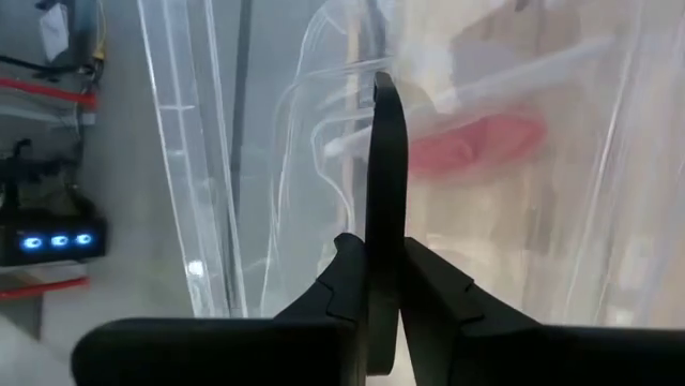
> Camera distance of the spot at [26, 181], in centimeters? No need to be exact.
That's 234 cm.
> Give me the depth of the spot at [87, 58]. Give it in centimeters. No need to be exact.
It's roughly 234 cm from the lens.
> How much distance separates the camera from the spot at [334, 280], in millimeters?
It's about 76 mm away.
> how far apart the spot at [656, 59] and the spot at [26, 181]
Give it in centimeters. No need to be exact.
It comes to 319 cm.
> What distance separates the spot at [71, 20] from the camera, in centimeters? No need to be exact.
Its depth is about 231 cm.
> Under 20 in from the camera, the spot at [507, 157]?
Yes.
